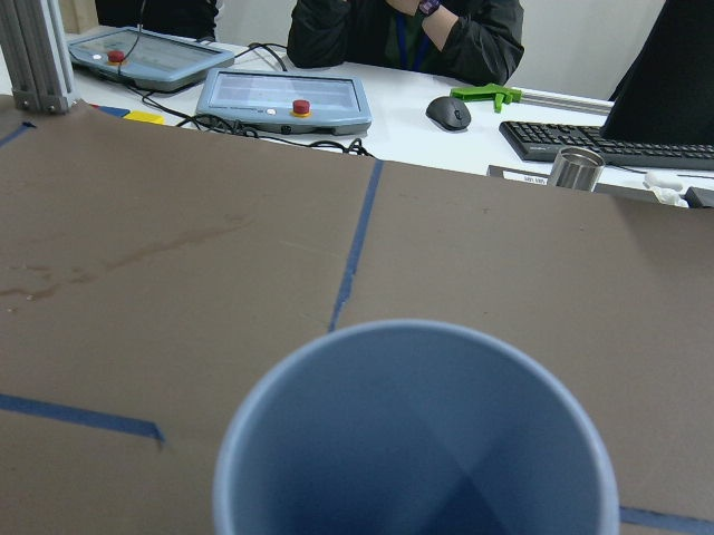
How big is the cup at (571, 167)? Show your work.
True size ≈ 5.5 cm
Edge pixels: (553, 164), (600, 172)
Apparent size = sqrt((600 - 553)^2 + (172 - 164)^2) = 48 px
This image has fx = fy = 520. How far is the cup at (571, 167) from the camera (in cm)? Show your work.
Distance = focal length * true size / apparent size = 520 * 5.5 / 48 = 59.6 cm
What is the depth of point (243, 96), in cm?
90.7
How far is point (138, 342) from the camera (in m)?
0.356
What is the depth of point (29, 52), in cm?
55.7
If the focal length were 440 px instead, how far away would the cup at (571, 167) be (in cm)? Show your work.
Distance = focal length * true size / apparent size = 440 * 5.5 / 48 = 50.4 cm
